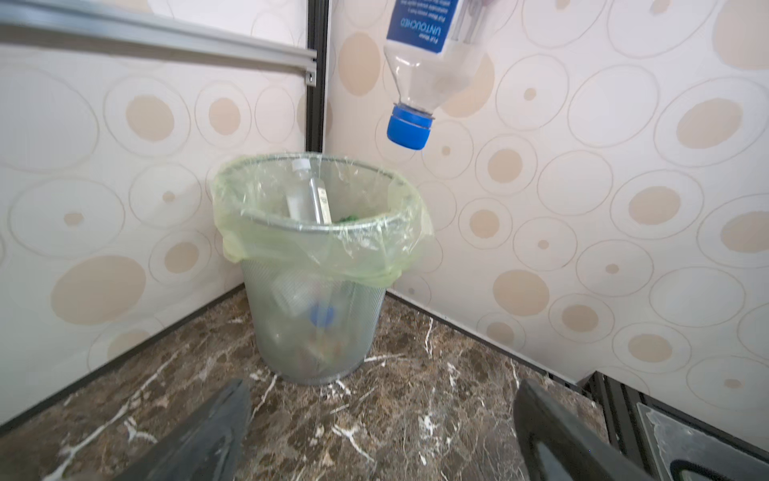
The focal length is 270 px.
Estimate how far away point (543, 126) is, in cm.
44.6
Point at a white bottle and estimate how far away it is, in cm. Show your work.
Position in the image: (305, 191)
Edges: (286, 196), (325, 188)
Apparent span = √((325 − 286)² + (196 − 188)²) = 40 px
Actual span ≈ 6.7 cm
Distance from the camera = focal length × actual span / apparent span = 270 × 6.7 / 40 = 45.2 cm
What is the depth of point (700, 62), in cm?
34.5
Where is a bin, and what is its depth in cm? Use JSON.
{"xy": [319, 273], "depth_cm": 29.0}
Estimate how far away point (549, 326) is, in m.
0.557
